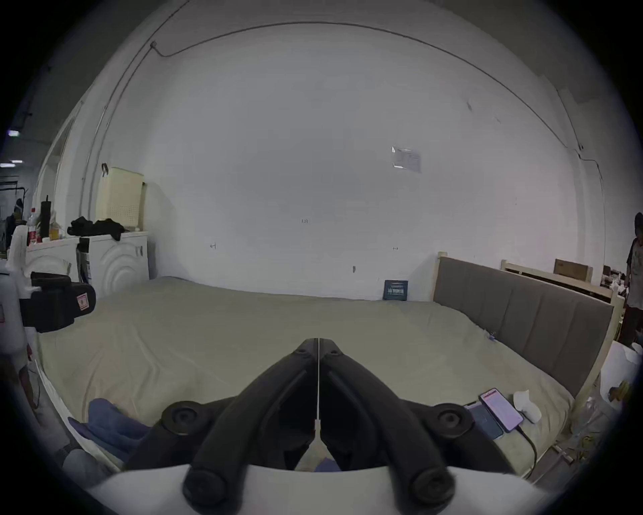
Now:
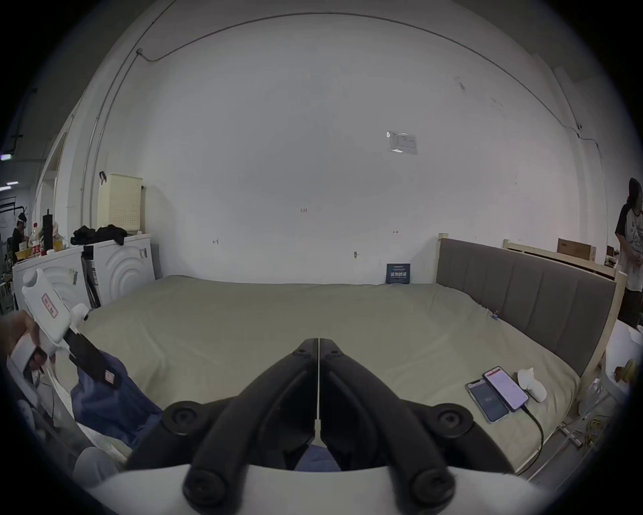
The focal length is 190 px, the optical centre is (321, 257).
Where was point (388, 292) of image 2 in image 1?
[386, 309]
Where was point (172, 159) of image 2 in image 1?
[176, 157]
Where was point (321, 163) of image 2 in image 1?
[325, 174]
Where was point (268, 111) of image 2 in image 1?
[276, 117]
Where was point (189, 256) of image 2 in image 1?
[185, 259]
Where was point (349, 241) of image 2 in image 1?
[348, 255]
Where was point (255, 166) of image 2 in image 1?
[259, 172]
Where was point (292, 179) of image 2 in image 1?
[295, 189]
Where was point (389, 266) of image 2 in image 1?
[387, 282]
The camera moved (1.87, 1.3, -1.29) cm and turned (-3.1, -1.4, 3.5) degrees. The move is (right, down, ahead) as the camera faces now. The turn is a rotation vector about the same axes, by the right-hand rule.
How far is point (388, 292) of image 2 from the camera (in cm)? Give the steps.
Match in image 1: (386, 309)
Lens distortion: small
Without the rotation = (386, 309) rotated by (3.1, 1.4, -3.5) degrees = (393, 294)
Disparity in x = 393 - 388 = 5 px, too small to triangulate
Depth ≈ 100.9 cm
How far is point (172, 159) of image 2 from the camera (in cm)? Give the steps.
Match in image 1: (176, 157)
Lens distortion: too large to triangulate
Depth ≈ 111.3 cm
